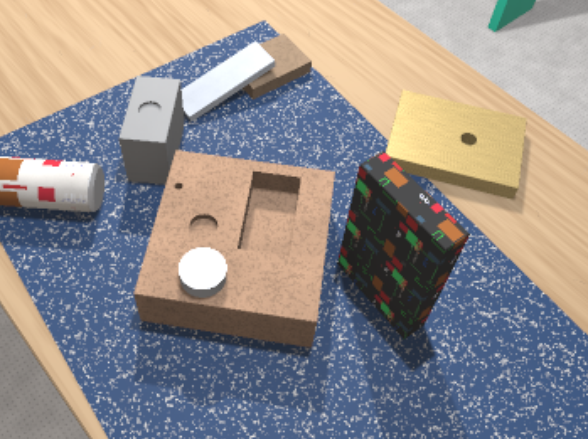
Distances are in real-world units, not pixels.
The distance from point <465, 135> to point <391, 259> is 10.2 inches.
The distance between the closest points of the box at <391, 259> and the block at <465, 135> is 4.8 inches.
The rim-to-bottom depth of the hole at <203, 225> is 0.3 inches.
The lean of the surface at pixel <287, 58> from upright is 90 degrees.
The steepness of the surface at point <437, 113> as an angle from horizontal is 0 degrees.
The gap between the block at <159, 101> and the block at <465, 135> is 9.3 inches.
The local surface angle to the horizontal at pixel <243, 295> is 0 degrees.
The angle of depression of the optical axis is 56 degrees.
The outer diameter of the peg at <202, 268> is 1.7 inches.
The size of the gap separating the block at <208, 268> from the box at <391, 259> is 0.6 inches.
